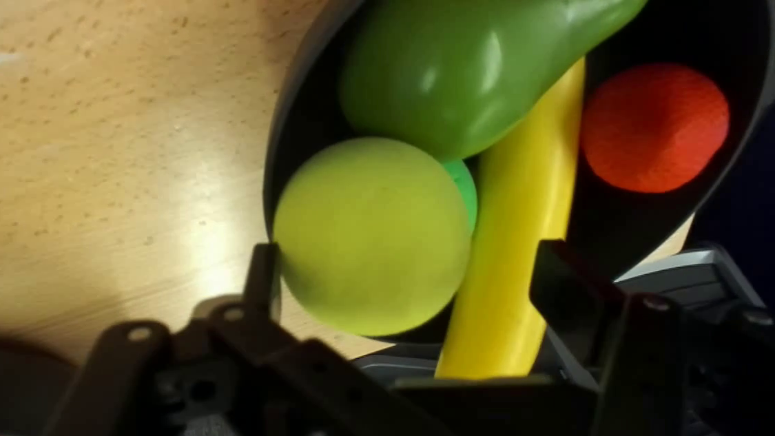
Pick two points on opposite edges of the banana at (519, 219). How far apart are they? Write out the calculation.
Actual size ≈ 3.4 cm
Edges: (479, 211), (566, 229)
Size in pixels = √((566 - 479)² + (229 - 211)²) = 89 px
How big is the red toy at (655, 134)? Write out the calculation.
Actual size ≈ 4.4 cm
Edges: (655, 63), (655, 193)
Size in pixels = 193 - 63 = 130 px
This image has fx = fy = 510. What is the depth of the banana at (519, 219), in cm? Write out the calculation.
Depth = focal length · actual size / size in pixels = 510 · 3.4 / 89 = 19.5 cm
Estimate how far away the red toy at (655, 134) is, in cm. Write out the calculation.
Depth = focal length · actual size / size in pixels = 510 · 4.4 / 130 = 17.3 cm
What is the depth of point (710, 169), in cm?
20.5
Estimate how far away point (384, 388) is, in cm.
8.4
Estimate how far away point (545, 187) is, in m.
0.193
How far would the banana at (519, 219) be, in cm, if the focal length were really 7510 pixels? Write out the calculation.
Depth = focal length · actual size / size in pixels = 7510 · 3.4 / 89 = 286.9 cm
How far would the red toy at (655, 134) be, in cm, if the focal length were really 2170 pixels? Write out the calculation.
Depth = focal length · actual size / size in pixels = 2170 · 4.4 / 130 = 73.4 cm
